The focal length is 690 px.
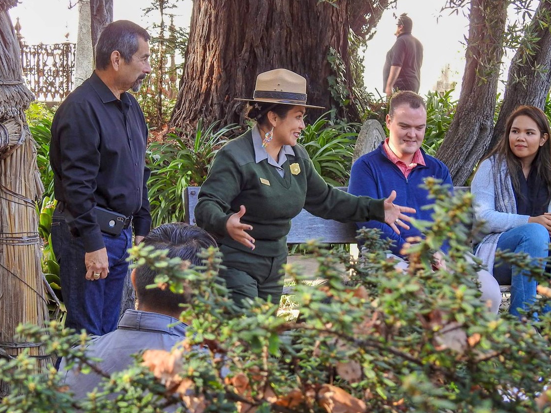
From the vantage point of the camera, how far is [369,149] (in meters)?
4.95

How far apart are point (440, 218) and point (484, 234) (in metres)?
3.18

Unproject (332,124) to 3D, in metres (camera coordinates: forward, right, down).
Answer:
(7.41, 0.61, -0.88)

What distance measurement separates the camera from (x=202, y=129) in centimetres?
743

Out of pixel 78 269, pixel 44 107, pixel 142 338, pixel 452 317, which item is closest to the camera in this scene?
pixel 452 317

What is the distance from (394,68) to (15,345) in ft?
22.1

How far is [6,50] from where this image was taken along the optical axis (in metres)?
2.99

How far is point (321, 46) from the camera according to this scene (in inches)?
297

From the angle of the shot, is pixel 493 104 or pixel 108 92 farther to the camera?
pixel 493 104

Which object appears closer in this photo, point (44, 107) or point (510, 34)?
point (510, 34)

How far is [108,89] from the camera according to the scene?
325 cm

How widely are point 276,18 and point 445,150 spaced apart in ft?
8.10

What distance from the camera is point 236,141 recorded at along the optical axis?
11.1ft

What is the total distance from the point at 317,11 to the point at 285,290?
425 cm

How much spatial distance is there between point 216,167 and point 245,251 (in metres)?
0.42

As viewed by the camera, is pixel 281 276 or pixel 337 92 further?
pixel 337 92

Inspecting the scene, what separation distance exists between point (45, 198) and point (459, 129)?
141 inches

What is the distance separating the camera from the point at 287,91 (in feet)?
11.2

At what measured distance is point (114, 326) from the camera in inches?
138

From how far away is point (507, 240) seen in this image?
12.9 feet

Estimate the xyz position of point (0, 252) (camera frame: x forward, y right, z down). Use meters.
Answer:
(3.18, -1.25, 0.21)

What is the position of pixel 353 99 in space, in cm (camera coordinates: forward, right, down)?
(778, 87, -121)

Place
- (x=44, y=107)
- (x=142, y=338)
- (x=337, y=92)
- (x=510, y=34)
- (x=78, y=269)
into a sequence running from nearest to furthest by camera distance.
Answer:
1. (x=142, y=338)
2. (x=78, y=269)
3. (x=510, y=34)
4. (x=337, y=92)
5. (x=44, y=107)
